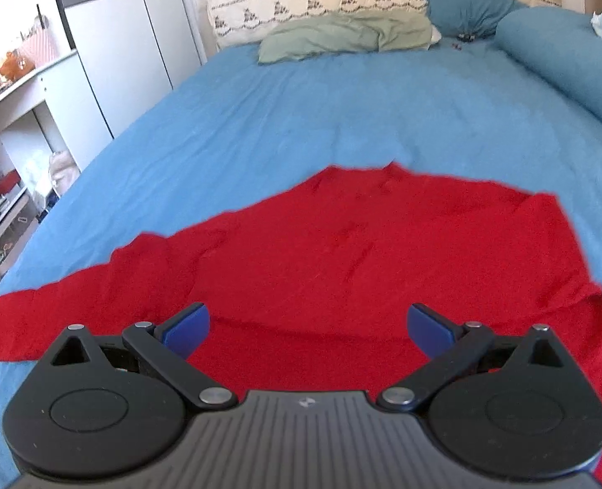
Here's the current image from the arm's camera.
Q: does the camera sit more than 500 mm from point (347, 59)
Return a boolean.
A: True
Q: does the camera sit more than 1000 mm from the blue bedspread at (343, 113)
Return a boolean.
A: False
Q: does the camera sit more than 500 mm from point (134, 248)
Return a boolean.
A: False
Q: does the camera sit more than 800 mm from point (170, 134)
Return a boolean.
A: False
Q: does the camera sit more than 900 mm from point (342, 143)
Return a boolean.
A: False
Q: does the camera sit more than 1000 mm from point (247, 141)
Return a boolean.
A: False
